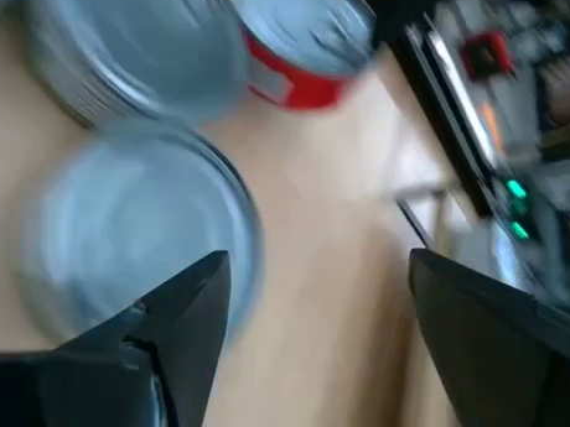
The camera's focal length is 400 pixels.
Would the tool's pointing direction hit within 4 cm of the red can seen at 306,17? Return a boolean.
False
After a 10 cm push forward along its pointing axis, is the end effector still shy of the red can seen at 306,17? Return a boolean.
True
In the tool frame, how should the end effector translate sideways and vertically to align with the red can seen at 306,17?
Right 0.5 cm, up 7.3 cm
